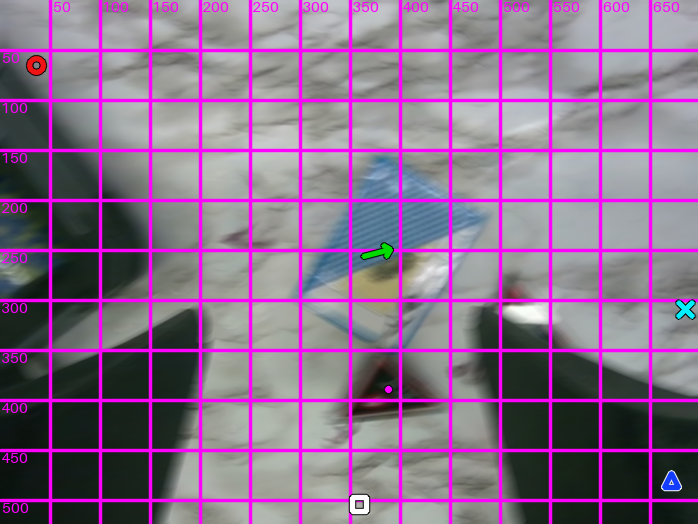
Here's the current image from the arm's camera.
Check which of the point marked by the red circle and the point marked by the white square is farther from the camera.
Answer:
The point marked by the white square
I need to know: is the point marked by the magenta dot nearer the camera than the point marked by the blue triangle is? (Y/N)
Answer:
N
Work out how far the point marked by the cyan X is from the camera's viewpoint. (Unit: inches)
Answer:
~10.1 in
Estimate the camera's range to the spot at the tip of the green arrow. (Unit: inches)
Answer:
~9.4 in
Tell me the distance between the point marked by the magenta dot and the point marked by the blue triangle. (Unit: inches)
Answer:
~8.1 in
